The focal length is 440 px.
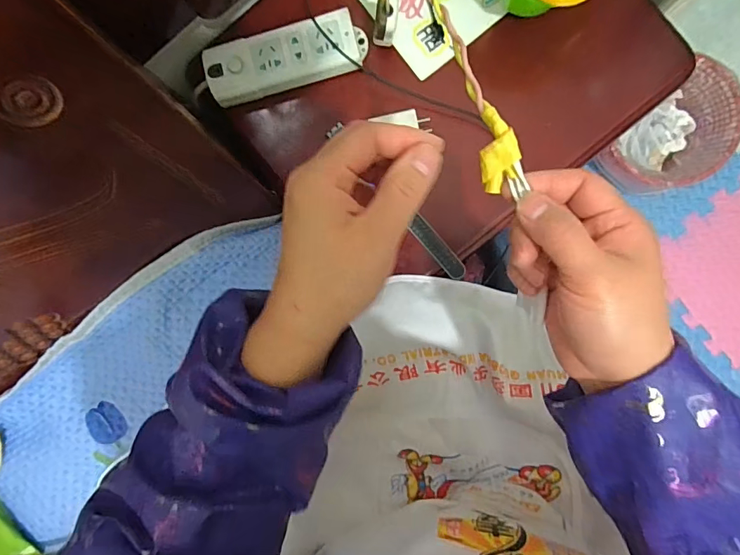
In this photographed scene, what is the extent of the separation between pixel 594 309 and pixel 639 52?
43.2cm

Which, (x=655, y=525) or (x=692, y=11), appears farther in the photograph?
(x=692, y=11)

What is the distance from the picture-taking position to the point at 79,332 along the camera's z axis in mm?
470

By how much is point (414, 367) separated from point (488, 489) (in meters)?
0.14

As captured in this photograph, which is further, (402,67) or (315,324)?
(402,67)

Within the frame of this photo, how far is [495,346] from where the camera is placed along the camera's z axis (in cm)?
48.0

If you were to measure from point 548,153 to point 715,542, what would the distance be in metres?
0.49

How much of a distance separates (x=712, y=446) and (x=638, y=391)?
3.9cm

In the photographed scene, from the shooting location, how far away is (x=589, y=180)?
0.759ft

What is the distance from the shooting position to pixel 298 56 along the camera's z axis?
46.3 centimetres

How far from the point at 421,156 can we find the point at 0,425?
58.1 cm

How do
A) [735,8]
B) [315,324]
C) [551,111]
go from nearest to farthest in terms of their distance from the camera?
[315,324]
[551,111]
[735,8]

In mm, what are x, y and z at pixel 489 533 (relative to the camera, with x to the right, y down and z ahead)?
(77, 166, 287)

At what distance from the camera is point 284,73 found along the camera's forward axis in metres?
0.47

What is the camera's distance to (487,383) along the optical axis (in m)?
0.49

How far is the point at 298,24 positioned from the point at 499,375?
0.42 metres

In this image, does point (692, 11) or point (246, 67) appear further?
point (692, 11)

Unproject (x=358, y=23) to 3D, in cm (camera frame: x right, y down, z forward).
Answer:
(-1.3, -27.7, 47.8)

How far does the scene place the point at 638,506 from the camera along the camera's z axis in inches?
9.19

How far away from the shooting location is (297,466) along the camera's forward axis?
0.811 ft

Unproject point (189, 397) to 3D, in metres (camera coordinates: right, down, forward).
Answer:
(-0.088, 0.059, 0.216)

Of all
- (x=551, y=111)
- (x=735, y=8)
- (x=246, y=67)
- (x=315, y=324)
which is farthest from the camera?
(x=735, y=8)

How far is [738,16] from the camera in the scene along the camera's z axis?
836 millimetres
